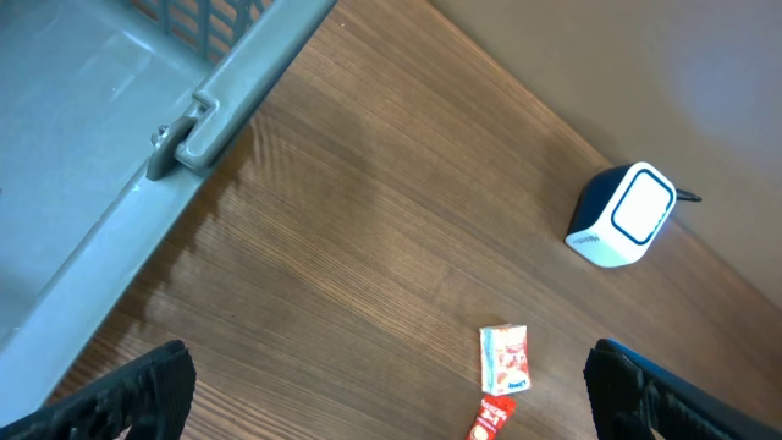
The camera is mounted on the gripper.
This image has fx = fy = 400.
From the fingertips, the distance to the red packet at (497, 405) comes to 41.4 centimeters.
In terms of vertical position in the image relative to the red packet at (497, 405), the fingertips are further up.
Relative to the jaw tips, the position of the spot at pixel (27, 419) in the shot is lower.
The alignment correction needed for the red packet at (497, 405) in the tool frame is 12.0 centimeters to the right and 31.4 centimeters down.
